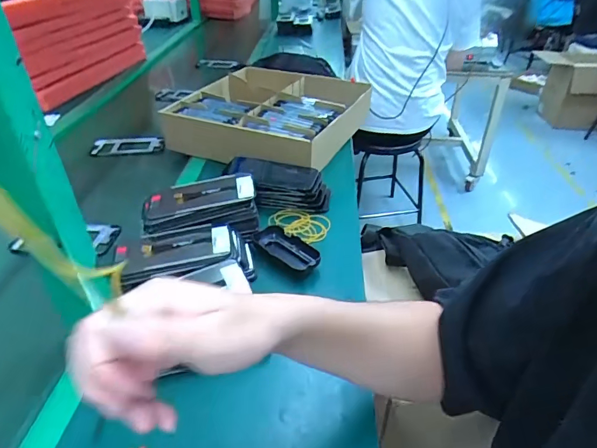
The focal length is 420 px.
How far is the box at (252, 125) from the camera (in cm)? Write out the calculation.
Opposite edges: (162, 109), (361, 125)
Real span ≈ 45.6 cm
Apparent span = √((361 - 162)² + (125 - 109)²) = 200 px
Distance from the camera = focal length · real span / apparent span = 420 · 45.6 / 200 = 95.8 cm
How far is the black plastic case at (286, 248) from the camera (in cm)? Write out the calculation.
Opposite edges: (257, 231), (315, 267)
Real span ≈ 10.2 cm
Apparent span = √((315 - 257)² + (267 - 231)²) = 68 px
Distance from the camera = focal length · real span / apparent span = 420 · 10.2 / 68 = 63.0 cm
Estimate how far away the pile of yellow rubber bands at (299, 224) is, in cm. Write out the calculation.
Opposite edges: (268, 219), (328, 231)
Real span ≈ 10.1 cm
Apparent span = √((328 - 268)² + (231 - 219)²) = 61 px
Distance from the camera = focal length · real span / apparent span = 420 · 10.1 / 61 = 69.5 cm
